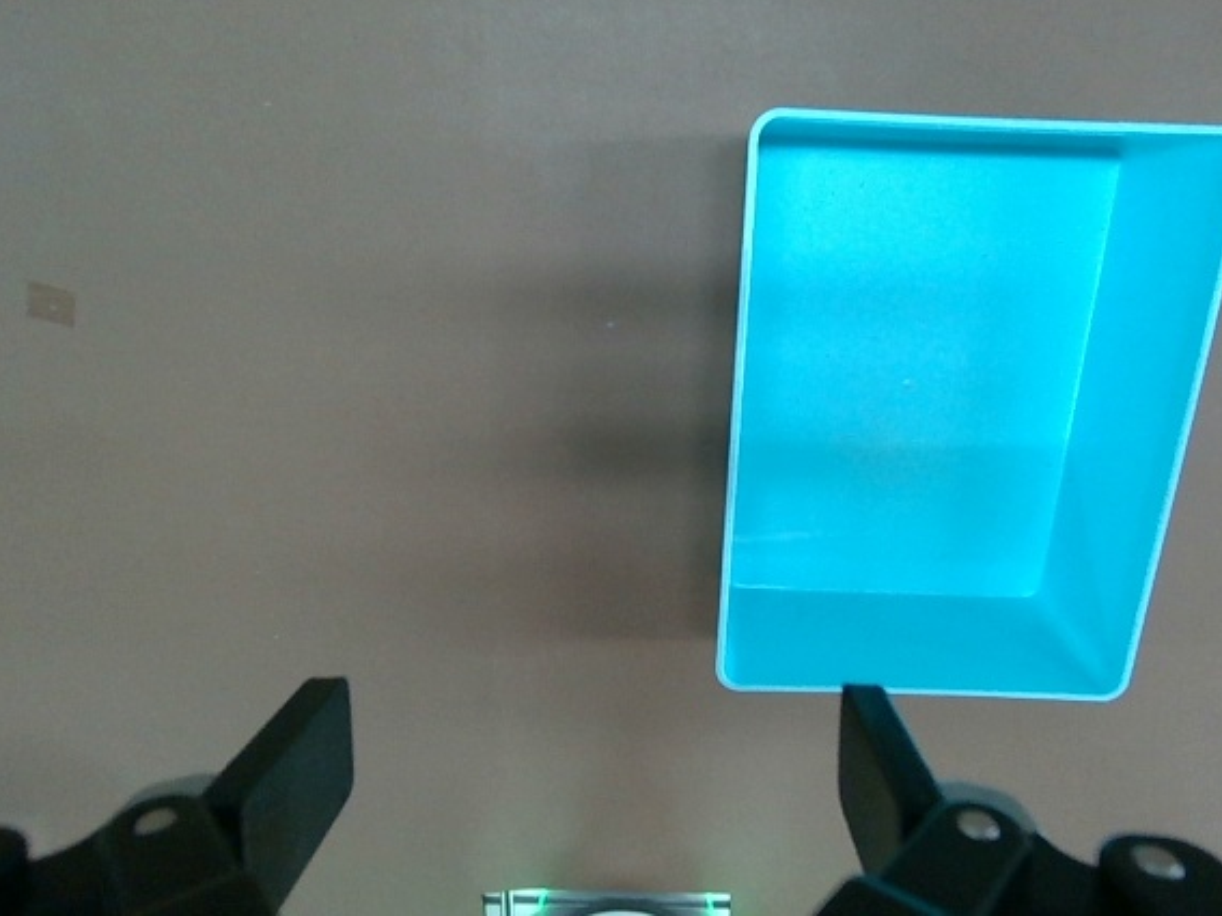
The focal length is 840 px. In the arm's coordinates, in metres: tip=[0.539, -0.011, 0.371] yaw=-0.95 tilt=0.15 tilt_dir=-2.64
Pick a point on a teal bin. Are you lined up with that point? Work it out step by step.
Teal bin: at (981, 300)
Where the gripper would land: (645, 339)
Error right in the picture ≈ 0.208 m
Error up in the picture ≈ 0.023 m
Picture right, in the arm's axes = (cos(yaw), sin(yaw)) = (cos(-0.95), sin(-0.95)) = (0.582, -0.813)
Picture up, in the arm's axes = (-sin(yaw), cos(yaw)) = (0.813, 0.582)
Move = error right · picture right + error up · picture up = 0.208 · (0.582, -0.813) + 0.023 · (0.813, 0.582) = (0.140, -0.156) m
Goal = tip + move = (0.539, -0.011) + (0.140, -0.156) = (0.679, -0.167) m
Distance to move = √(0.140² + (-0.156)²) = 0.210 m
Lined up (within 0.02 m)? 0.210 ≥ 0.02, so no
